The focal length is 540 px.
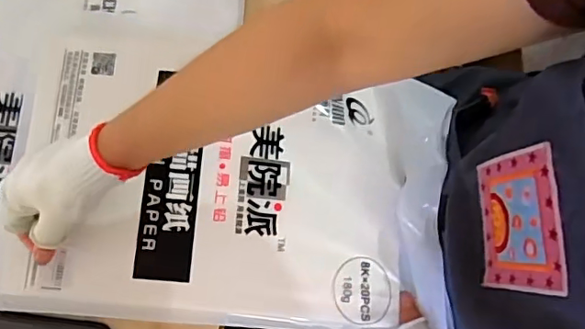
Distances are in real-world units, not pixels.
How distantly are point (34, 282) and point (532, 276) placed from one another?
40.9 cm

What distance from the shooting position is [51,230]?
1.413 feet

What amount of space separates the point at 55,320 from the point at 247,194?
212 millimetres

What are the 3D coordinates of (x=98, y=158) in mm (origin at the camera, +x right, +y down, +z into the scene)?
(-148, -5, 401)

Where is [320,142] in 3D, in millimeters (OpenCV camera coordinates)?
(27, -21, 539)

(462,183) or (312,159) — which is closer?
(462,183)

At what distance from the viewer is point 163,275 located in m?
0.481

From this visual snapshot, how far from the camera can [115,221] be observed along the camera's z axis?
1.607 ft

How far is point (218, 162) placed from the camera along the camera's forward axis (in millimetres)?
512

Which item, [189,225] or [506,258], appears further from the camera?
[189,225]

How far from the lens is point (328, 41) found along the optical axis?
0.363 meters

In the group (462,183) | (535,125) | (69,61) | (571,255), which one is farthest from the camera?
(69,61)

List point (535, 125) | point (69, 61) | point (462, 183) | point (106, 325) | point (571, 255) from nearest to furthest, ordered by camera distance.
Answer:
point (571, 255), point (535, 125), point (462, 183), point (106, 325), point (69, 61)

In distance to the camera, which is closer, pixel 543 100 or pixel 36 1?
pixel 543 100

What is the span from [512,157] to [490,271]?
78 mm

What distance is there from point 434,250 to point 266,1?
31.2cm

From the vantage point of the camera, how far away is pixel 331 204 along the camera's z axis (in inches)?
20.41

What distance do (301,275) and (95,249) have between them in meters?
0.193

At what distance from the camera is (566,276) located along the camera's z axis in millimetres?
285

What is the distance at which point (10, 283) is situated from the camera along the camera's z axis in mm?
473

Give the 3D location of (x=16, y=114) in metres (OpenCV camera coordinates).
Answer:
(-0.278, -0.050, 0.525)

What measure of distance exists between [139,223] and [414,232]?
0.260 m

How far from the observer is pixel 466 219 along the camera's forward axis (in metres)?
0.393
